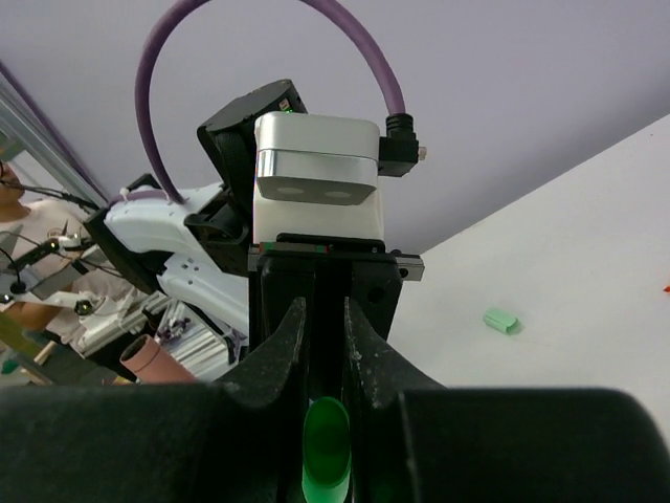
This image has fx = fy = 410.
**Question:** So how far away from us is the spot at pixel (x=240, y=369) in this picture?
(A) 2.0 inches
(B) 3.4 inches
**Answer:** B

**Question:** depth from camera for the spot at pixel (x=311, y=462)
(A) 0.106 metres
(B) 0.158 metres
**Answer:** A

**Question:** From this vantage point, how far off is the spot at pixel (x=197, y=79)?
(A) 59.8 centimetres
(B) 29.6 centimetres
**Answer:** A

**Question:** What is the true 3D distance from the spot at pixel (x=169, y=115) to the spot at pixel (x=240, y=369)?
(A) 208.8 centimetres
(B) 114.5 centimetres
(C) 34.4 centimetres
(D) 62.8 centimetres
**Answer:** D

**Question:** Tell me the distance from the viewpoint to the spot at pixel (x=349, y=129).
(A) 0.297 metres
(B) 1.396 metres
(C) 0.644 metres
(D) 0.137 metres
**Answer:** D

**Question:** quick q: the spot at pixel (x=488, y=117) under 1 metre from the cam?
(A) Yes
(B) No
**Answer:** A

